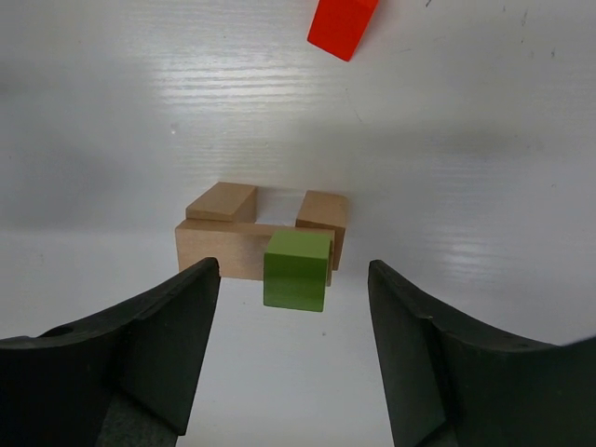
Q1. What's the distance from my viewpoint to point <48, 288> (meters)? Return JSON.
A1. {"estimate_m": 0.271}

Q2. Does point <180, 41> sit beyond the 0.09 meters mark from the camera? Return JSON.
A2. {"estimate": true}

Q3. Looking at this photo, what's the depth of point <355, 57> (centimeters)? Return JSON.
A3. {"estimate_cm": 19.2}

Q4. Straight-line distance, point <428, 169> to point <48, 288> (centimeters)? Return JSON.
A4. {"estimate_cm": 28.2}

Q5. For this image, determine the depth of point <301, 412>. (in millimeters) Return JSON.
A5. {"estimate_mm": 287}

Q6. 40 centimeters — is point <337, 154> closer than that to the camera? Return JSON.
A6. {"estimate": true}

